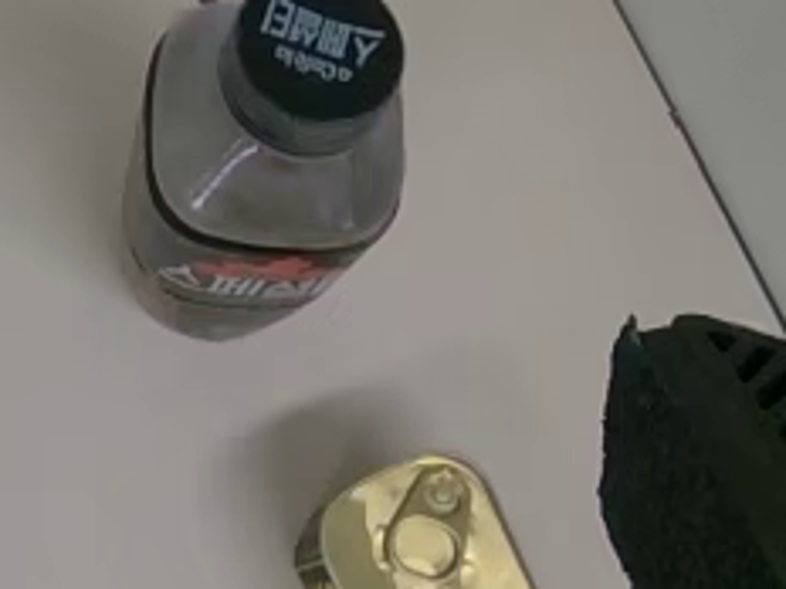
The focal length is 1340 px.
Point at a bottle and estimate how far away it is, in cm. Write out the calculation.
Location: (262, 187)
Edges: (133, 154), (404, 154)
Apparent size = 404 - 133 = 271 px
Physical size ~ 6.8 cm
Depth = focal length * physical size / apparent size = 1340 * 6.8 / 271 = 33.6 cm
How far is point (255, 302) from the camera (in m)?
0.38
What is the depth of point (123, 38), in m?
0.47
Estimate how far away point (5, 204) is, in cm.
44.3
